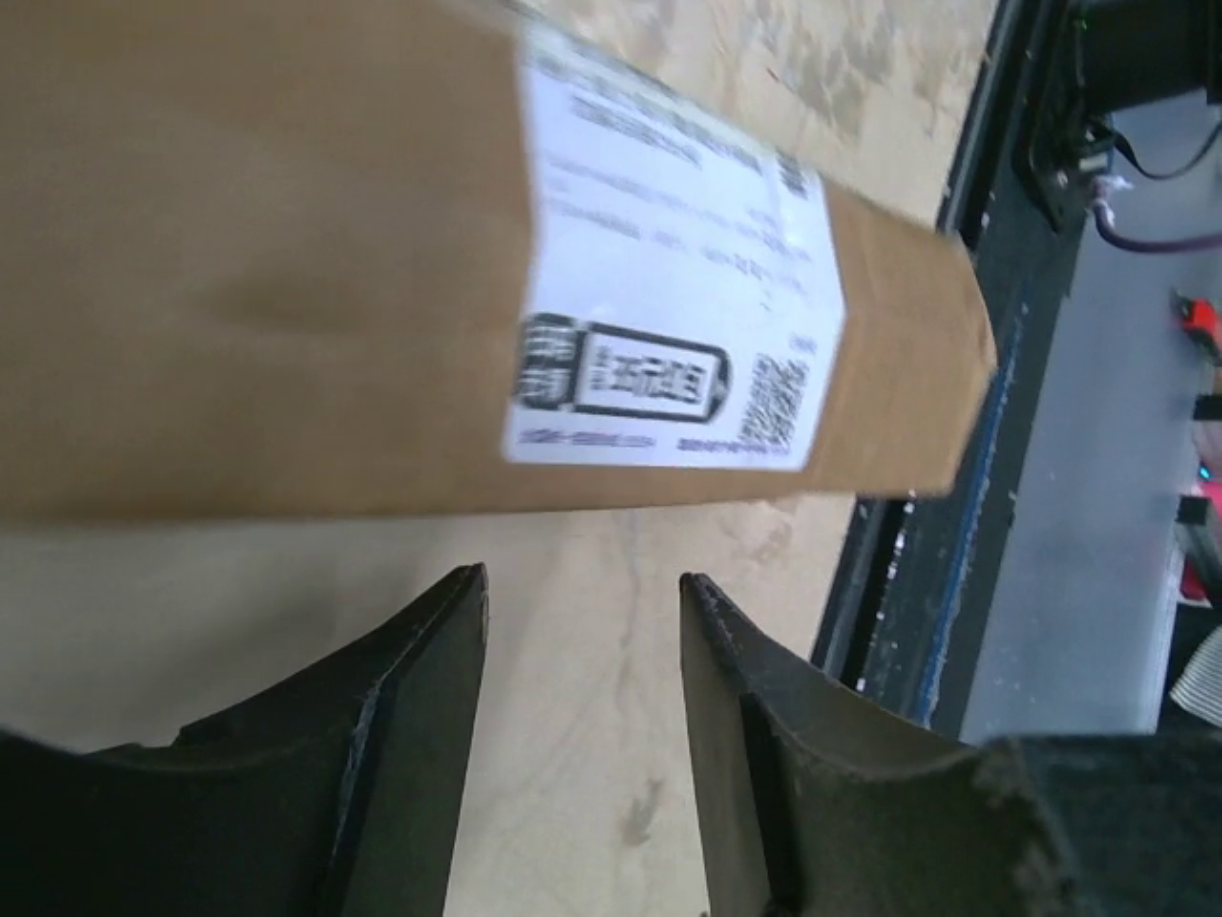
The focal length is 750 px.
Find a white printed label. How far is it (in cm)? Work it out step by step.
Location: (684, 310)
Edges: (670, 465), (686, 102)
Span in pixels = sqrt((686 - 670)^2 + (465 - 102)^2) = 363 px
Actual span ≈ 6.1 cm
Distance = focal length * actual span / span in pixels = 750 * 6.1 / 363 = 12.6 cm
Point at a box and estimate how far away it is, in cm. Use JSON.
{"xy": [346, 258], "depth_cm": 8.5}
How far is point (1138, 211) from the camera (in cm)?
55.6
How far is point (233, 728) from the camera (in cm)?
7.3
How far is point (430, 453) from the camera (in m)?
0.097
